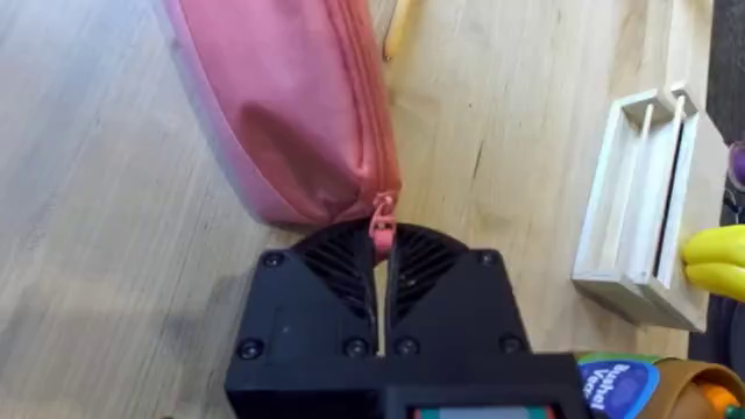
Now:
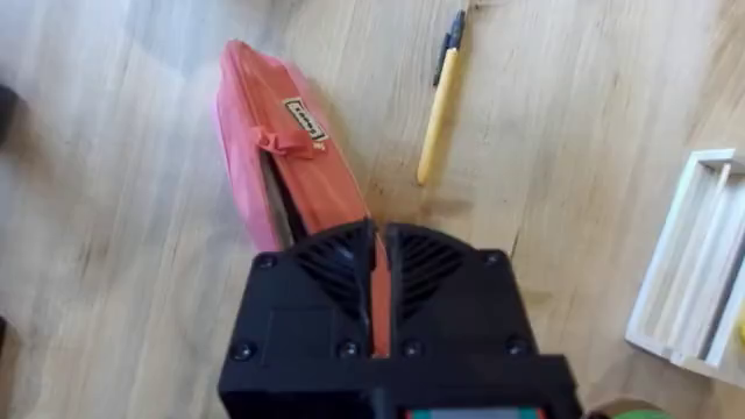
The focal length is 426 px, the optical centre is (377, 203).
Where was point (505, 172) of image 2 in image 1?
[471, 76]
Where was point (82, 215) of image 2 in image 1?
out of view
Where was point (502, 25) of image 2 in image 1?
out of view
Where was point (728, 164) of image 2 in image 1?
[650, 104]
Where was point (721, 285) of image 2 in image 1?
[658, 213]
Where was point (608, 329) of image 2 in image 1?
[558, 269]
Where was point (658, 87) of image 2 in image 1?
[588, 37]
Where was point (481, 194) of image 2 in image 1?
[447, 93]
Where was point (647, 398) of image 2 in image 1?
[591, 347]
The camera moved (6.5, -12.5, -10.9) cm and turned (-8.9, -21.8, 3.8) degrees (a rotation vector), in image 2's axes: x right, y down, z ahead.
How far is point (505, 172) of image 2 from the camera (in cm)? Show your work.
Same point in image 1: (471, 76)
Lens distortion: small
Without the rotation = (471, 76) rotated by (8.9, 21.8, -3.8) degrees = (668, -47)
Disparity in y = -47 − 172 = -219 px
Pixels from centre = -47 − 203 = -250 px
Depth = (focal length × move down − pixels from centre × move ahead) ÷ disparity = (426 × (-12.5) − (-250) × (-10.9)) ÷ (-219) = (-5325 − 2725) ÷ (-219) = -8050 ÷ (-219) = 36.8 cm
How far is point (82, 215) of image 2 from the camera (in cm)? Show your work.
Same point in image 1: out of view, so can't triangulate
Depth ≈ 32.7 cm
